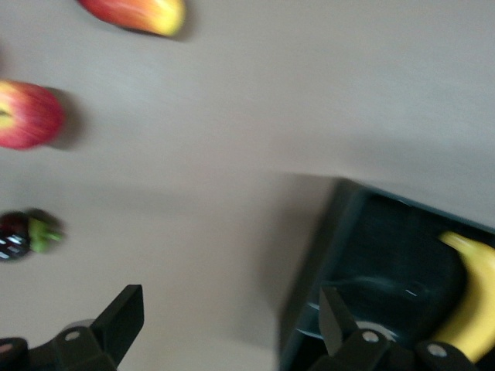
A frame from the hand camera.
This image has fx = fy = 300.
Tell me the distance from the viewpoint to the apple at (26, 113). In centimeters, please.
29.8
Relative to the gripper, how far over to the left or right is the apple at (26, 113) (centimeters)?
left by 21.4
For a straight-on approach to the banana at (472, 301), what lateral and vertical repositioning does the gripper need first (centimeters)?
right by 28.8, then down by 9.7
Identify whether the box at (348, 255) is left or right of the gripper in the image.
right
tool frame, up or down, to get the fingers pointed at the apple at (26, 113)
up
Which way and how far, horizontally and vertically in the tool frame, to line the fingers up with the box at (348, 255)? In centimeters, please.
right by 13.6, then down by 4.3
